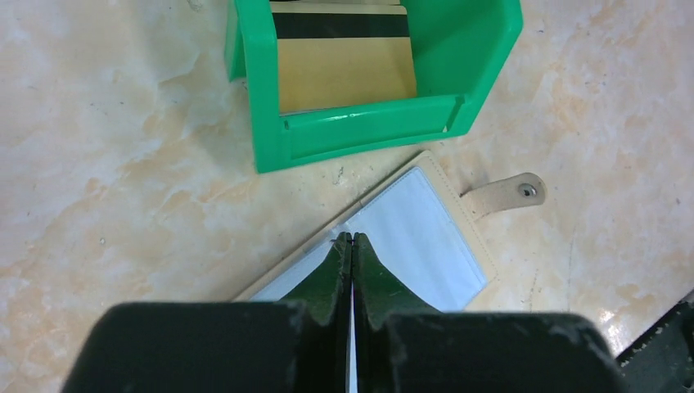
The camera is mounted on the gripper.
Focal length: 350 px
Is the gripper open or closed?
The gripper looks closed, with its two fingertips together.

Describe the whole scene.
A dark gripper points down at a mottled beige and white surface. Below it lies a flat item with a pale face, a beige stitched border and a snap strap. A green open-fronted bin holding something tan with a dark stripe sits at the top of the view.

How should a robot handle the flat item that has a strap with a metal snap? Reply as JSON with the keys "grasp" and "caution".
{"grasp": "pinch it gently by an edge or by the strap", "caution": "keep it level and avoid bending it or pulling hard on the strap"}

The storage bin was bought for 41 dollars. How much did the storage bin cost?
41 dollars

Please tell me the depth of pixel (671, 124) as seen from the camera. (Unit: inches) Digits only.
12.8

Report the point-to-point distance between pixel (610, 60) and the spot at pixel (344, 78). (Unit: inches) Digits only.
9.9

